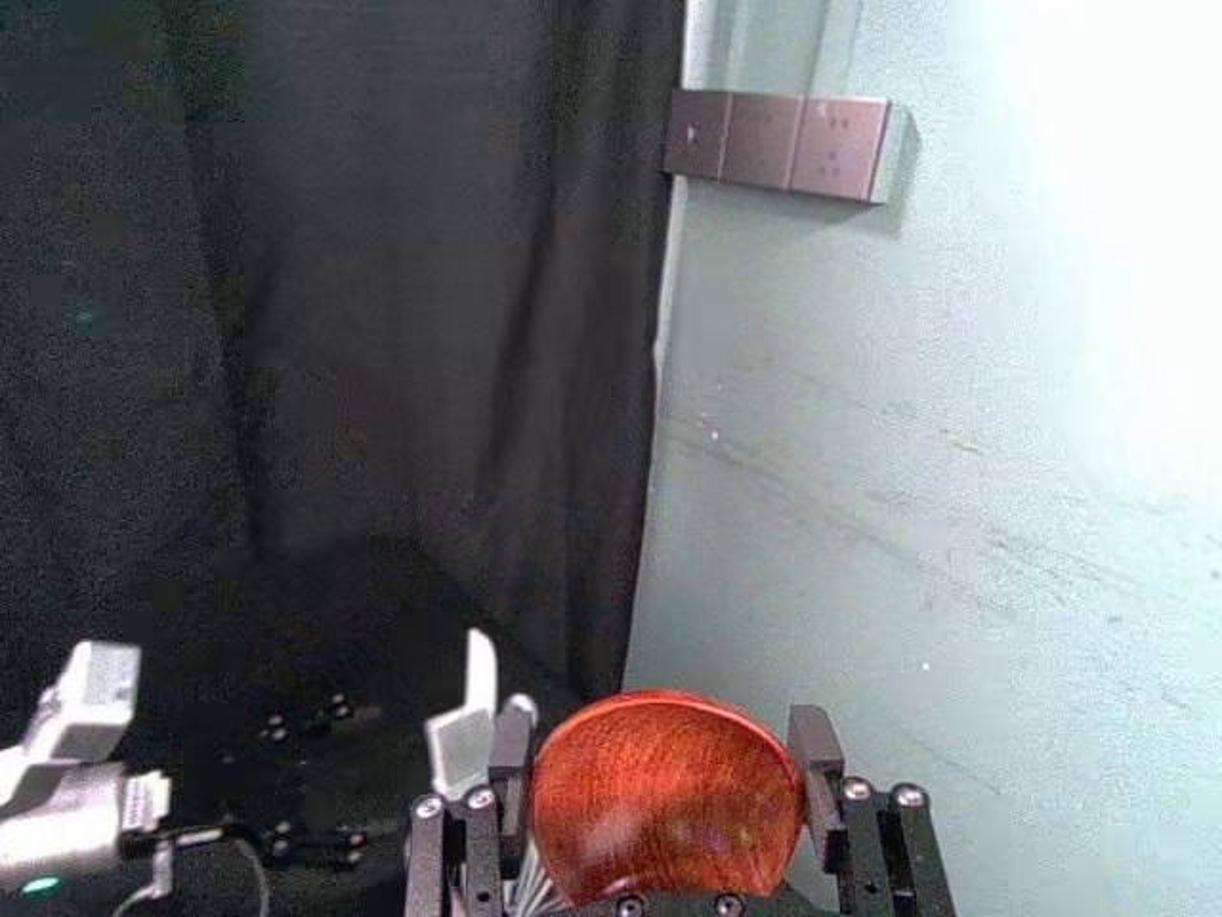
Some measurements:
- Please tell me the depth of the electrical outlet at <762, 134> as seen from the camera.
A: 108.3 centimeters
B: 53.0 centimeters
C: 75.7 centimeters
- C
